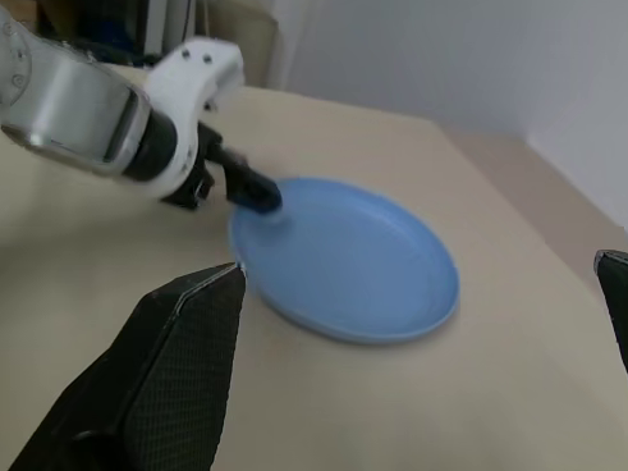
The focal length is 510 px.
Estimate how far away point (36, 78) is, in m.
0.248
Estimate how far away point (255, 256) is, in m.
0.384
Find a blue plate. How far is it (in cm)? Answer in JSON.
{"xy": [374, 260], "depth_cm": 44.7}
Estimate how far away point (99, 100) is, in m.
0.269
